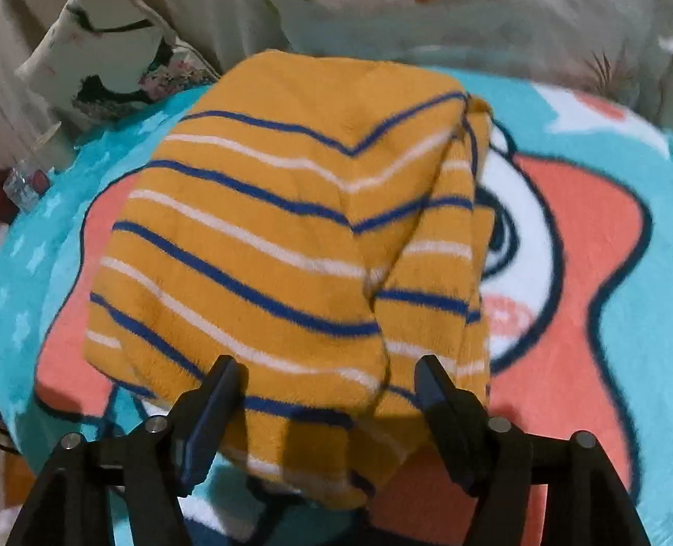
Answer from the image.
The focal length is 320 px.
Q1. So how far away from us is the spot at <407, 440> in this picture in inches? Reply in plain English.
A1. 4.2 inches, roughly.

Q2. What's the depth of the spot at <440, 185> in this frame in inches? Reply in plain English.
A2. About 5.3 inches.

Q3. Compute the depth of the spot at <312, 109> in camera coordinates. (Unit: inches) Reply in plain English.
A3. It's about 6.6 inches away.

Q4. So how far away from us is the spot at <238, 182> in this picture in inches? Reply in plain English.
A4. Its depth is about 5.9 inches.

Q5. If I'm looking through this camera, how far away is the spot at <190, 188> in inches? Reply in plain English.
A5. Looks like 5.9 inches.

